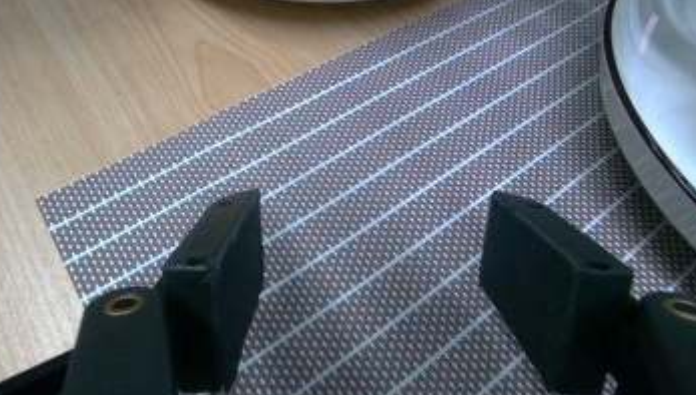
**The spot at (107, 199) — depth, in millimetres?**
126 millimetres

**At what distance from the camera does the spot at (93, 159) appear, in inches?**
5.2 inches

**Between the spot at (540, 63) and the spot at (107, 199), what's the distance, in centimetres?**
16.0 centimetres

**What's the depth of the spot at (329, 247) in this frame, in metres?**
0.122 metres

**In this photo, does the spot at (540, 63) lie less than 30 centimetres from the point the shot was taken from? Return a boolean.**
true

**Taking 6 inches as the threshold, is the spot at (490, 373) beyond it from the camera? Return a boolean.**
false

